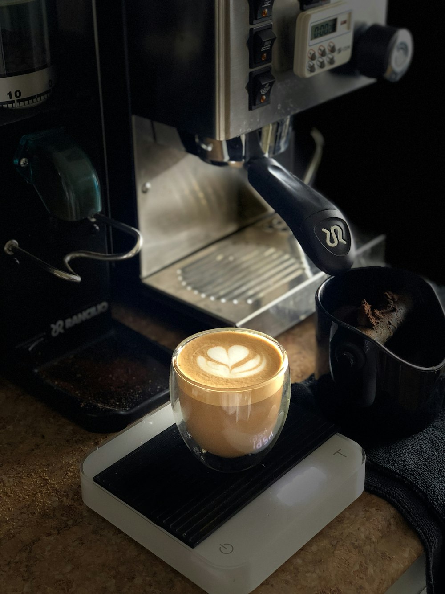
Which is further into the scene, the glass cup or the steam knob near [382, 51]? The steam knob
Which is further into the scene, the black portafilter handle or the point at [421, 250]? The point at [421, 250]
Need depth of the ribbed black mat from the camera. 30.2 in
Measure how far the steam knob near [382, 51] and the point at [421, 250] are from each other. 11.0 in
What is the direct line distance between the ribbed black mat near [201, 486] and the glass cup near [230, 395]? 2.8 in
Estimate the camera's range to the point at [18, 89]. 31.5 in
